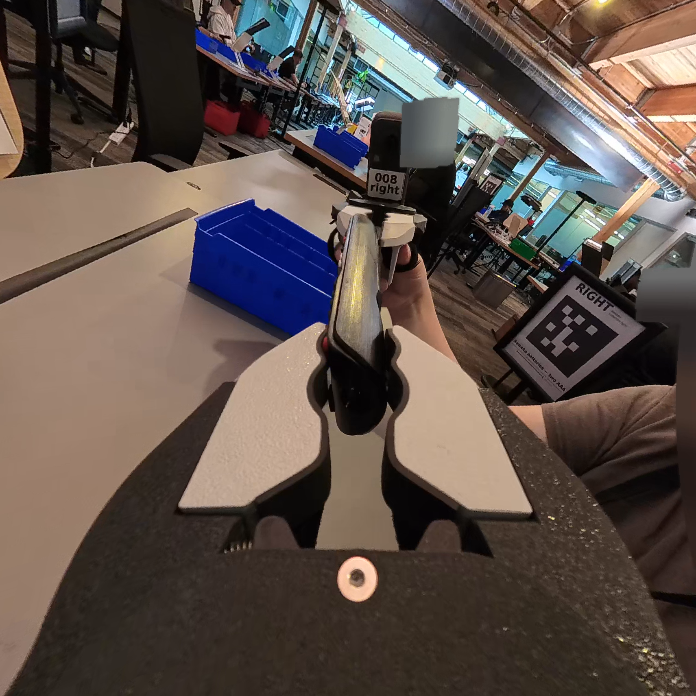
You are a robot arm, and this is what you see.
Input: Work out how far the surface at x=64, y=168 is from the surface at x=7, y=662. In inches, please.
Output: about 97.1 inches
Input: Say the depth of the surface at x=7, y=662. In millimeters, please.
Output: about 189 millimeters
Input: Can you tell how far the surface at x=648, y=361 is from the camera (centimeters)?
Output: about 83.4 centimeters
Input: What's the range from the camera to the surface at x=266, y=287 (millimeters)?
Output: about 501 millimeters
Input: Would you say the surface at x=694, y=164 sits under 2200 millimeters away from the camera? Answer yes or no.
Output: no
